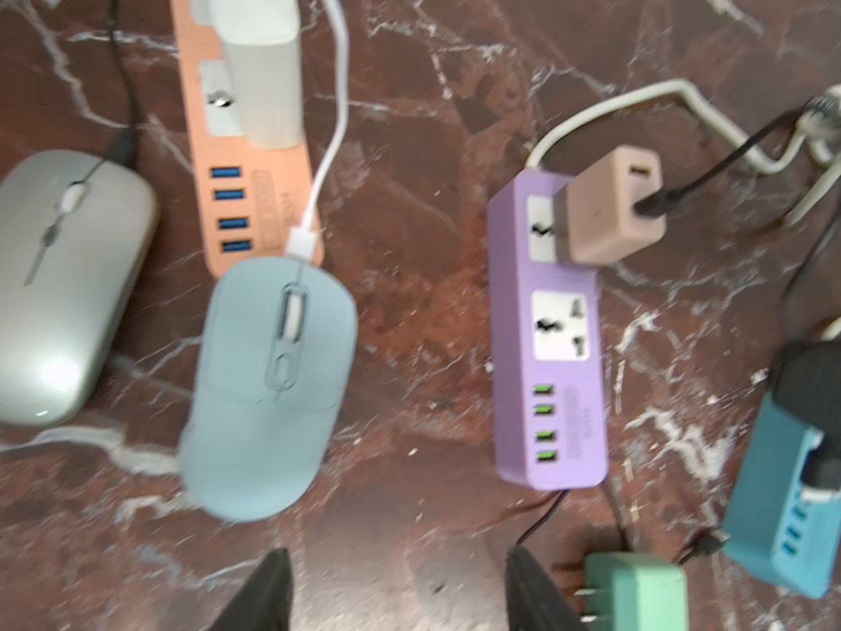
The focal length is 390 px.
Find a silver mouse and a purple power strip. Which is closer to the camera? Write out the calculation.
Silver mouse: at (41, 278), depth ≈ 15.3 cm
Purple power strip: at (558, 462), depth ≈ 20.0 cm
Compare the depths: 15.3 < 20.0
Closer: silver mouse
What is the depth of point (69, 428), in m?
0.171
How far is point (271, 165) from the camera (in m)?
0.177
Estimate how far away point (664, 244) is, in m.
0.279
